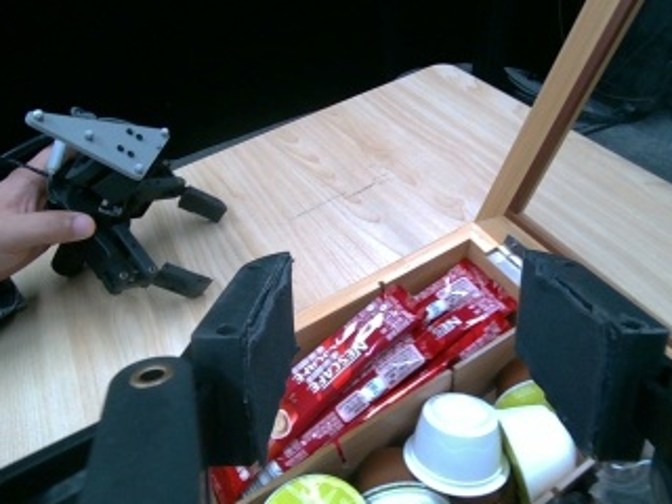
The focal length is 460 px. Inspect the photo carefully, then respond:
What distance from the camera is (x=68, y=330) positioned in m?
0.384

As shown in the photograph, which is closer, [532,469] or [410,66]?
[532,469]

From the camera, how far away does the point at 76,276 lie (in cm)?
42.4

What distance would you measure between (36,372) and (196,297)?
0.127 meters

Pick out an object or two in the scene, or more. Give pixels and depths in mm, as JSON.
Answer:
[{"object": "red sachets", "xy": [376, 355], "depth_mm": 249}, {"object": "white cup", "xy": [458, 442], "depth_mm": 210}]

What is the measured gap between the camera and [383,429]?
0.757 feet

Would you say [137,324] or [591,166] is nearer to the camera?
[137,324]

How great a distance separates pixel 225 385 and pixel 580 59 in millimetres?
250

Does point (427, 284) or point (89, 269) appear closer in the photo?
point (427, 284)

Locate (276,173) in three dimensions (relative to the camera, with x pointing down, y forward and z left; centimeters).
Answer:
(-8.3, 48.8, 6.2)

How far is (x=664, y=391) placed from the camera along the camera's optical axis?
0.205 feet

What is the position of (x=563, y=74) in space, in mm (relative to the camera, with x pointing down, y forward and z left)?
(-97, 240, -125)

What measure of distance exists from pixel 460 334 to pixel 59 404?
286 millimetres

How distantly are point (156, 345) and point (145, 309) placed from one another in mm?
39

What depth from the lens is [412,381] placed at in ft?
0.778

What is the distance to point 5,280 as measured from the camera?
0.386 meters

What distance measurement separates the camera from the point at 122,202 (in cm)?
35.9

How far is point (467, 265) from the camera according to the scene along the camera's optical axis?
11.72 inches
